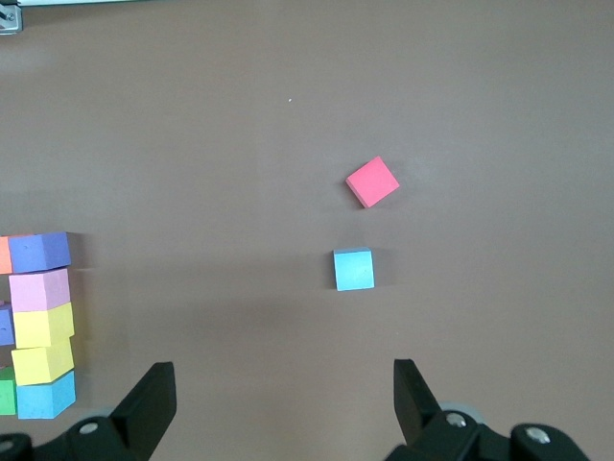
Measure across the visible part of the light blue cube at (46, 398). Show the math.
Actual size ≈ 6.0 cm
Opposite edges: (43, 384), (52, 418)
Apparent size = √((52 - 43)² + (418 - 384)²) = 35 px
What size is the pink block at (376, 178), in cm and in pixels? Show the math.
Actual size ≈ 6.3 cm
Opposite edges: (356, 194), (388, 170)
Apparent size = √((388 - 356)² + (194 - 170)²) = 40 px
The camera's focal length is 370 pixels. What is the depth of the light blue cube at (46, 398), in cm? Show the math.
Distance from the camera = focal length · actual size / apparent size = 370 · 6.0 / 35 = 63.4 cm
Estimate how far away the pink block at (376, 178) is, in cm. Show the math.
Distance from the camera = focal length · actual size / apparent size = 370 · 6.3 / 40 = 58.3 cm
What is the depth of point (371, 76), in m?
0.626
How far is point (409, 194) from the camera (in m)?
0.637
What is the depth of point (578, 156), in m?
0.619
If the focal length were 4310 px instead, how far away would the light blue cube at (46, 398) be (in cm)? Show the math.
Distance from the camera = focal length · actual size / apparent size = 4310 · 6.0 / 35 = 738.9 cm
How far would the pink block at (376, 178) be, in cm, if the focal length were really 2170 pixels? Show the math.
Distance from the camera = focal length · actual size / apparent size = 2170 · 6.3 / 40 = 341.8 cm
